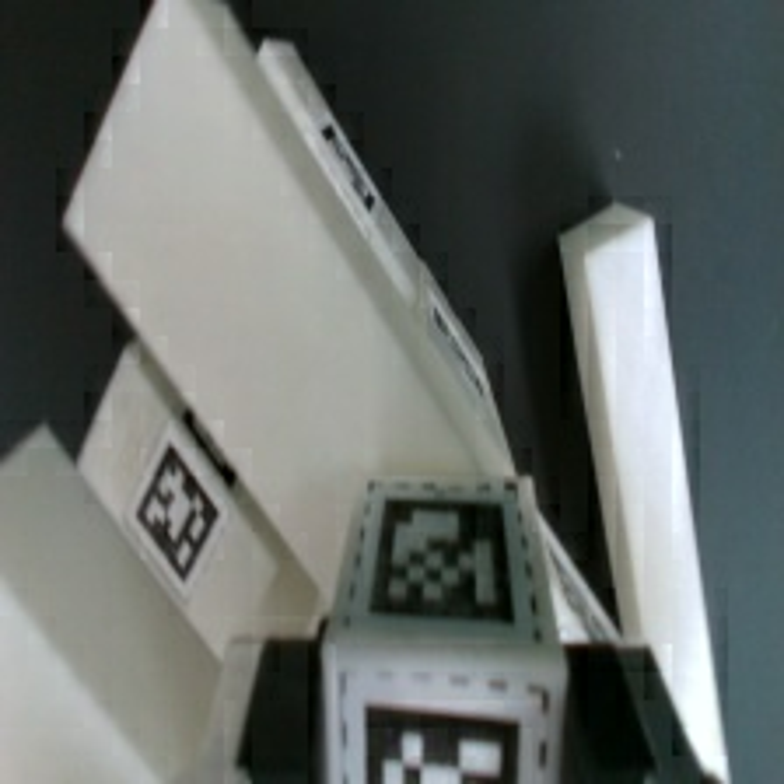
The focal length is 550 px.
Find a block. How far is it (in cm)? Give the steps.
Location: (463, 680)
Edge pixels: (327, 631), (554, 631)
Span in the image = 554 - 327 = 227 px
Actual span: about 2.8 cm
Depth = focal length * actual span / span in the image = 550 * 2.8 / 227 = 6.8 cm
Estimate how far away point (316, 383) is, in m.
0.096
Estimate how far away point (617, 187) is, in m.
0.188
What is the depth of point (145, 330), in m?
0.096
